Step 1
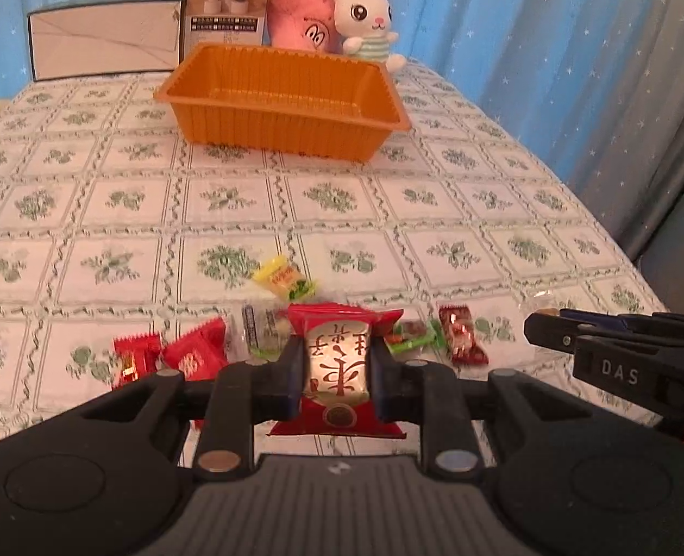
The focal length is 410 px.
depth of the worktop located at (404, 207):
0.412 m
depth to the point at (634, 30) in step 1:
0.745 m
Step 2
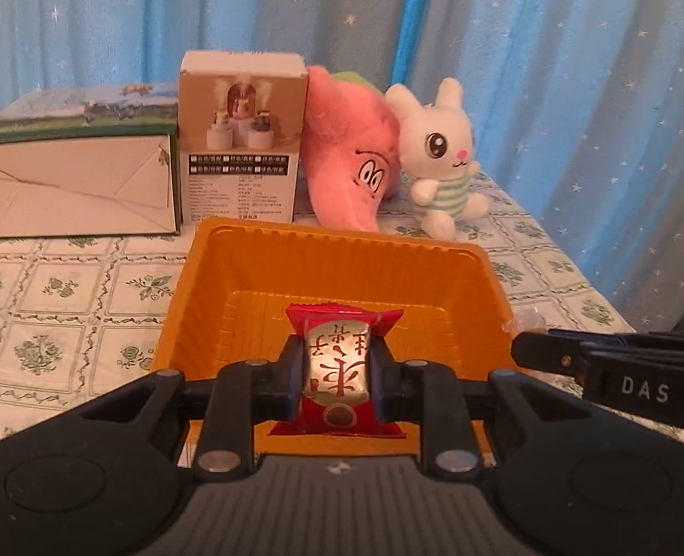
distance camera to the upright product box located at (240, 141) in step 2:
0.402 m
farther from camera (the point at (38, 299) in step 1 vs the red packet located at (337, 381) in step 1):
The point at (38, 299) in step 1
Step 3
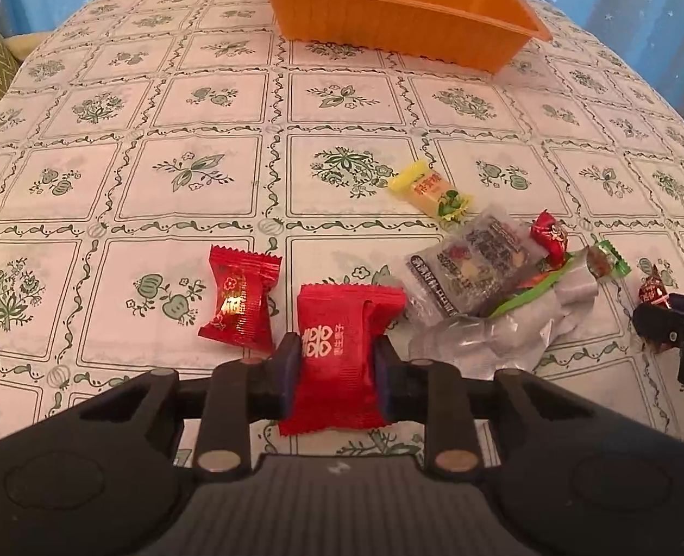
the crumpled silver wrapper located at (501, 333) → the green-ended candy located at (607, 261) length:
0.098 m
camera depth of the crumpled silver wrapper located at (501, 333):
0.166 m
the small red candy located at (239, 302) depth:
0.165 m
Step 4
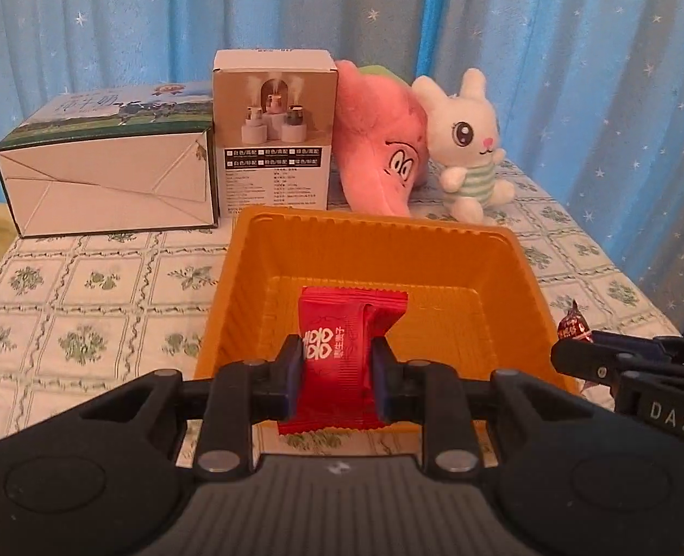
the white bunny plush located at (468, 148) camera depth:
0.452 m
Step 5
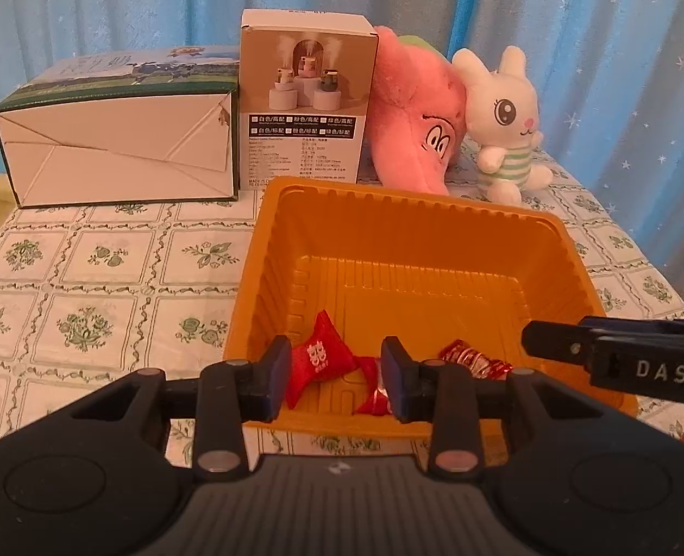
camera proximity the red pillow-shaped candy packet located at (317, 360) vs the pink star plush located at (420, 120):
The red pillow-shaped candy packet
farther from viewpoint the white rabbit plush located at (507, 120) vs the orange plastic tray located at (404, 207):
The white rabbit plush
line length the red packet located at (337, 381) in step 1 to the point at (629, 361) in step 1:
0.116 m
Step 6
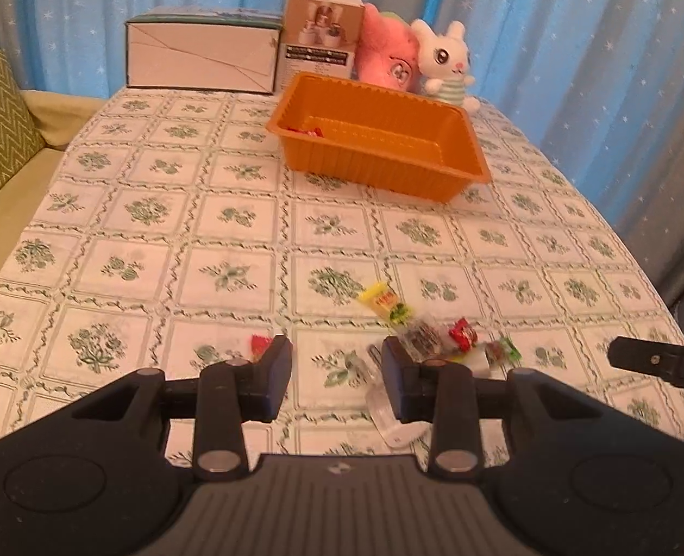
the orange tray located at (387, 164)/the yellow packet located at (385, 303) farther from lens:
The orange tray
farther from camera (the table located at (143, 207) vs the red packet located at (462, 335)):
The table
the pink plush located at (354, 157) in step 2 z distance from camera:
0.458 m
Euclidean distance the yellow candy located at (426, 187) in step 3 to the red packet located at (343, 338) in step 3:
0.116 m
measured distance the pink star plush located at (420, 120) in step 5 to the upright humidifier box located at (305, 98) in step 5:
0.132 m
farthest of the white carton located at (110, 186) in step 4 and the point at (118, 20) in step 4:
The point at (118, 20) in step 4
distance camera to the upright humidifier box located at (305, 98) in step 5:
0.374 m
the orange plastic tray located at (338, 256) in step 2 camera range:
0.372 m
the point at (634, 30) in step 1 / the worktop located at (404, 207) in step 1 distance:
1.024 m
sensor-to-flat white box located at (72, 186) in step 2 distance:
0.357 m
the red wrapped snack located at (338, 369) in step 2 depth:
0.121 m
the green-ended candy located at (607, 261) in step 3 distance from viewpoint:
0.201 m
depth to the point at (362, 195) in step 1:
0.415 m
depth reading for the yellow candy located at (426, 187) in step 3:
0.223 m
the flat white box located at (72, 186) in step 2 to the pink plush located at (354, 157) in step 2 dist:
0.324 m
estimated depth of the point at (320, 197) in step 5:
0.333 m
